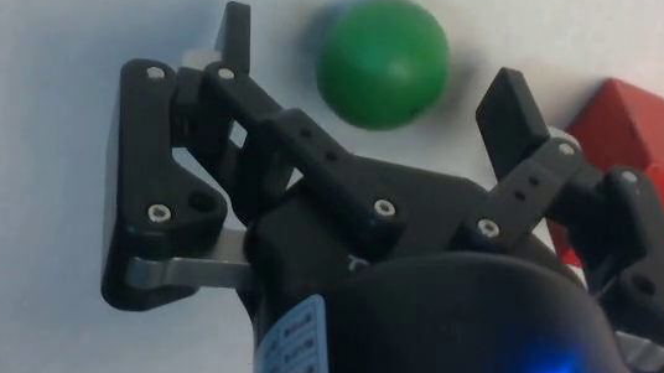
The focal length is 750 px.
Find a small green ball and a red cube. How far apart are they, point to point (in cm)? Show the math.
Small green ball: pixel (384, 61), depth ≈ 22.7 cm
Red cube: pixel (624, 127), depth ≈ 25.2 cm
Difference across the image ≈ 8.5 cm
Depth difference = 25.2 − 22.7 = 2.5 cm
Straight-line distance = √(difference across the image² + depth difference²) = √(8.5² + 2.5²) = 8.9 cm
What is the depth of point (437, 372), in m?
0.103
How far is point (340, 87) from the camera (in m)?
0.237
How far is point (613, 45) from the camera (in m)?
0.262
